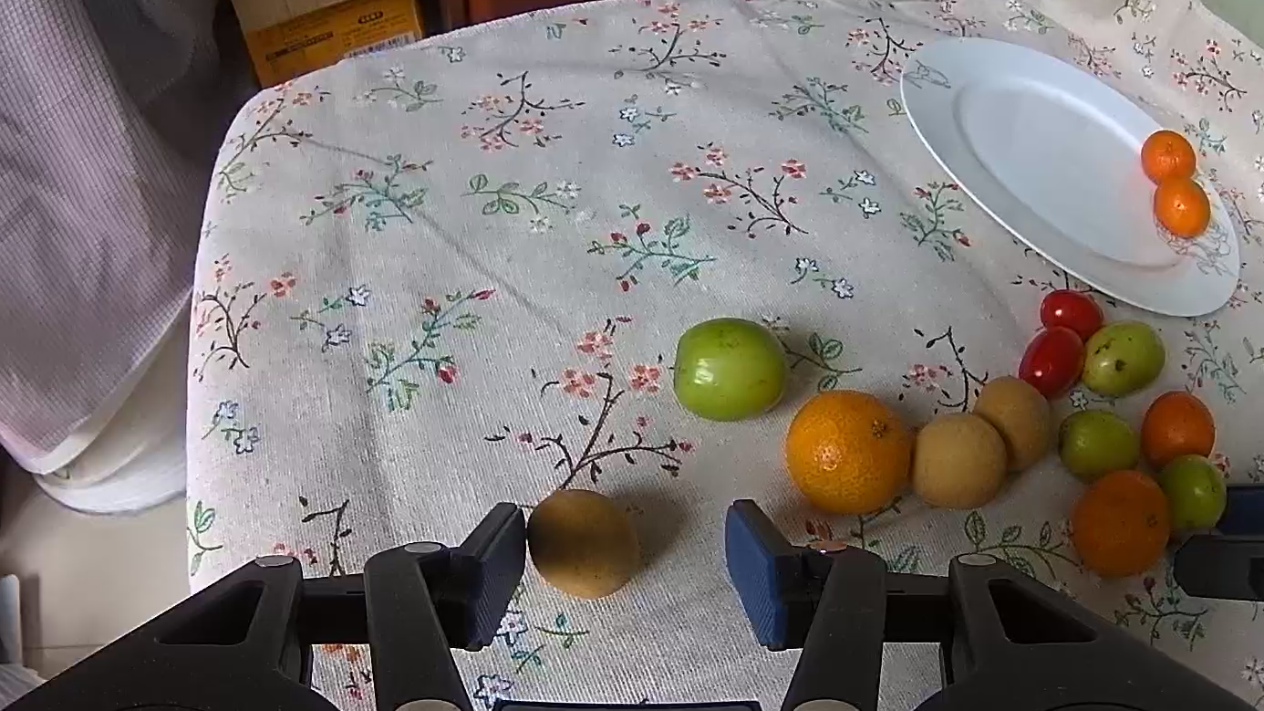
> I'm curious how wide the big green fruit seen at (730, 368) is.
3.3 cm
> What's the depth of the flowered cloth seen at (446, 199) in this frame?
25.3 cm
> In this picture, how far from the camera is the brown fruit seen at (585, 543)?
15.3 cm
